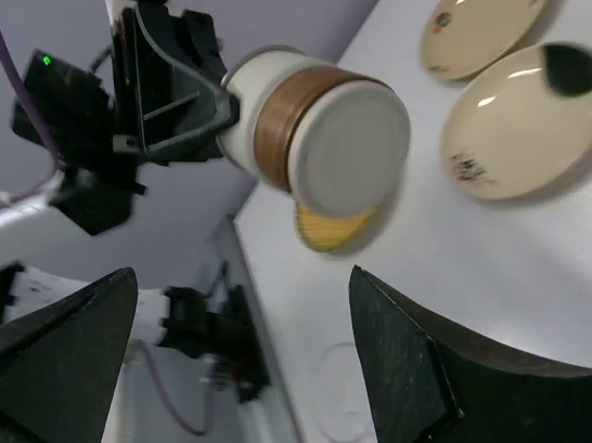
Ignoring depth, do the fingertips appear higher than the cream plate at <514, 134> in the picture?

no

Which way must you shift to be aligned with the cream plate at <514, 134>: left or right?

right

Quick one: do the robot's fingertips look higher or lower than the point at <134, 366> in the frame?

higher

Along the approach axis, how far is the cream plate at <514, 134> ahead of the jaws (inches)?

9.5in

